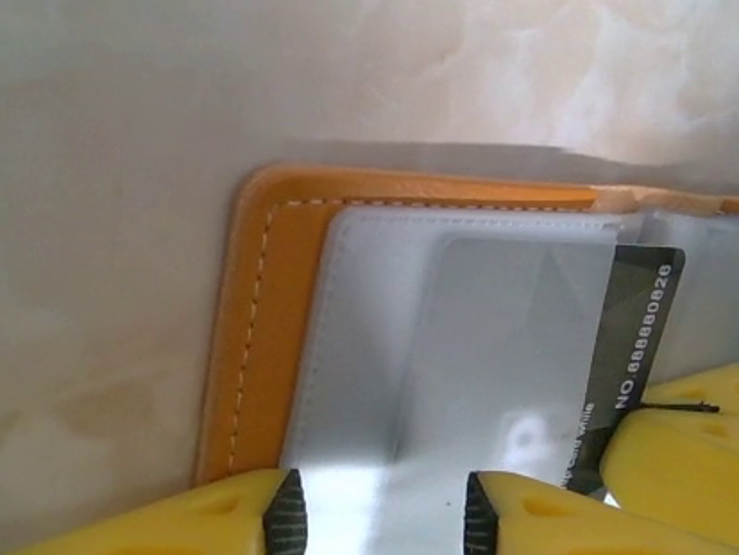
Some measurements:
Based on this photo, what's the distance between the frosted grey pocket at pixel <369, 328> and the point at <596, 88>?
5.4 cm
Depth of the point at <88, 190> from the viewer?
6.8 cm
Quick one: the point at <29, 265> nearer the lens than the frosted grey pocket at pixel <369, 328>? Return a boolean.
True
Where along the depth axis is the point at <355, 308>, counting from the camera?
8.8 cm
